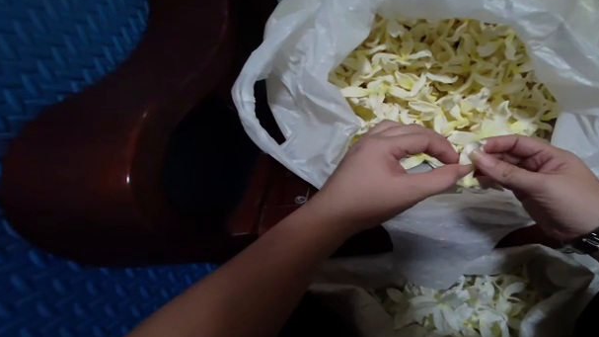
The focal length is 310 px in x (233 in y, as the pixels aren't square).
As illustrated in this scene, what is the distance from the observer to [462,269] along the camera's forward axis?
1.281 feet

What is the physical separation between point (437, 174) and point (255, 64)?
28.7 centimetres

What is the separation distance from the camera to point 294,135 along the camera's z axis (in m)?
0.487

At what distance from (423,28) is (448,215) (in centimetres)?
39.8

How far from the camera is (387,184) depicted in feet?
0.673

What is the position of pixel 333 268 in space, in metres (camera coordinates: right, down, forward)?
(0.051, 0.219, 0.513)

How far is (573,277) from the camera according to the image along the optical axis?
333mm

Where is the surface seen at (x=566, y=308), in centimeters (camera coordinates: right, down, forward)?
(35.9, 26.1, 32.8)

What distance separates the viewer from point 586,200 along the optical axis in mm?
168

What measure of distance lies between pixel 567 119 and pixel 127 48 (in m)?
0.603

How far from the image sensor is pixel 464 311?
39.3 centimetres

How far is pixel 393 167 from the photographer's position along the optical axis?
217 mm

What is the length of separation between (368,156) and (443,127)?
11.86 inches

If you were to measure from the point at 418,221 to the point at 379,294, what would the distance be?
0.243 m

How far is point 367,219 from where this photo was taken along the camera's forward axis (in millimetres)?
215

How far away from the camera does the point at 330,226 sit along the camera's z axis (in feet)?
0.718

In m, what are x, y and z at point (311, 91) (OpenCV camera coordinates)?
(0.015, -0.115, 0.384)
